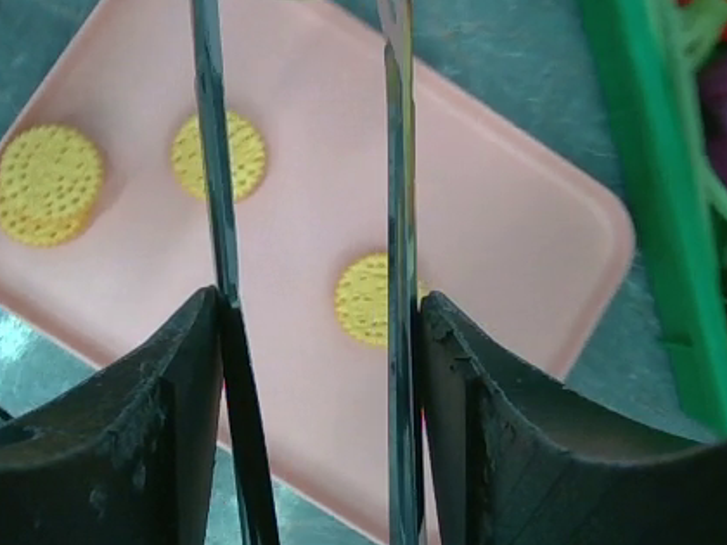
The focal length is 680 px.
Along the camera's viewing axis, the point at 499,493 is 8.5 centimeters out.
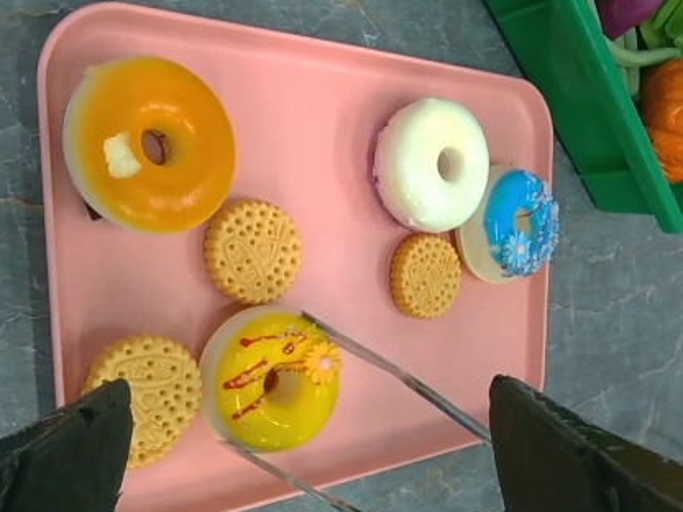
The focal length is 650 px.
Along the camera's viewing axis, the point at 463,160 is 34.3 centimeters out.
